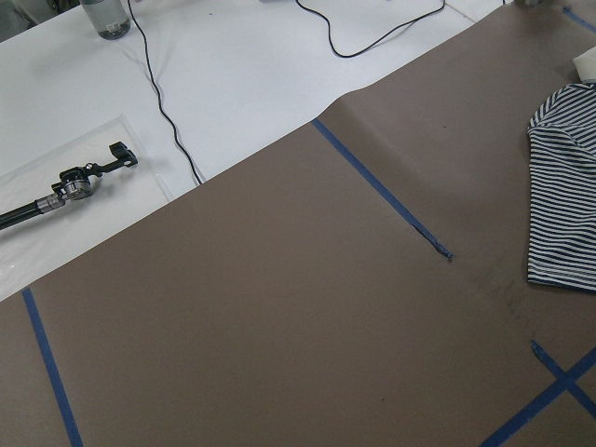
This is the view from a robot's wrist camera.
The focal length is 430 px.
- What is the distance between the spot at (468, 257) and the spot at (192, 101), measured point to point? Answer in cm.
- about 54.3 centimeters
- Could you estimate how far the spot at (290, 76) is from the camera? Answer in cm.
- about 76.9 centimeters
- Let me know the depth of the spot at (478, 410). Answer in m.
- about 0.383 meters
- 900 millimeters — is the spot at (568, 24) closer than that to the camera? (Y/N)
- Y
